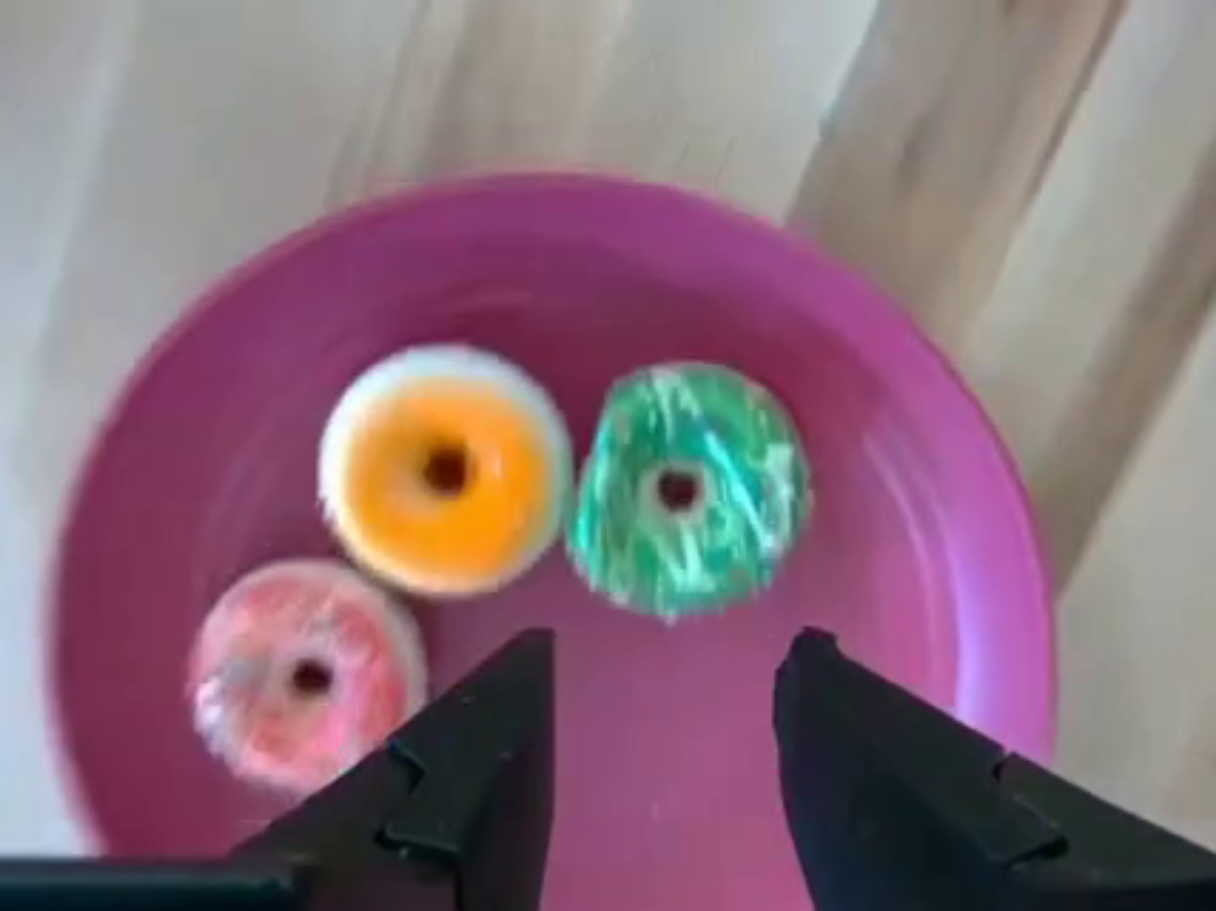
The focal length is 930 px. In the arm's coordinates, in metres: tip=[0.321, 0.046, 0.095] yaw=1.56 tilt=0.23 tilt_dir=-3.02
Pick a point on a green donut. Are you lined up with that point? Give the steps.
Green donut: pixel (693, 493)
Going straight down, the gripper lands at: (661, 575)
Offset right in the picture ~ 0.006 m
Offset up in the picture ~ 0.016 m
Picture right, in the arm's axes = (cos(yaw), sin(yaw)) = (cos(1.56), sin(1.56)) = (0.011, 1.000)
Picture up, in the arm's axes = (-sin(yaw), cos(yaw)) = (-1.000, 0.011)
Move = offset right * picture right + offset up * picture up = 0.006 * (0.011, 1.000) + 0.016 * (-1.000, 0.011) = (-0.016, 0.006) m
Target = tip + move = (0.321, 0.046) + (-0.016, 0.006) = (0.305, 0.052) m
Distance to move = sqrt((-0.016)**2 + 0.006**2) = 0.017 m
Lined up (within 0.02 m)? 0.017 < 0.02, so yes
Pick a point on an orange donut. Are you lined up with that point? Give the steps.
Orange donut: pixel (448, 442)
Going straight down, the gripper lands at: (661, 575)
Offset right in the picture ~ -0.042 m
Offset up in the picture ~ 0.026 m
Picture right, in the arm's axes = (cos(yaw), sin(yaw)) = (cos(1.56), sin(1.56)) = (0.011, 1.000)
Picture up, in the arm's axes = (-sin(yaw), cos(yaw)) = (-1.000, 0.011)
Move = offset right * picture right + offset up * picture up = -0.042 * (0.011, 1.000) + 0.026 * (-1.000, 0.011) = (-0.026, -0.042) m
Target = tip + move = (0.321, 0.046) + (-0.026, -0.042) = (0.295, 0.004) m
Distance to move = sqrt((-0.026)**2 + (-0.042)**2) = 0.049 m
Lined up (within 0.02 m)? 0.049 >= 0.02, so no
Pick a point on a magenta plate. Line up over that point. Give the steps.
Magenta plate: pixel (599, 274)
Going straight down, the gripper lands at: (661, 575)
Offset right in the picture ~ -0.013 m
Offset up in the picture ~ 0.058 m
Picture right, in the arm's axes = (cos(yaw), sin(yaw)) = (cos(1.56), sin(1.56)) = (0.011, 1.000)
Picture up, in the arm's axes = (-sin(yaw), cos(yaw)) = (-1.000, 0.011)
Move = offset right * picture right + offset up * picture up = -0.013 * (0.011, 1.000) + 0.058 * (-1.000, 0.011) = (-0.058, -0.012) m
Target = tip + move = (0.321, 0.046) + (-0.058, -0.012) = (0.263, 0.034) m
Distance to move = sqrt((-0.058)**2 + (-0.012)**2) = 0.059 m
Lined up to begin with (within 0.02 m)? 0.059 >= 0.02, so no
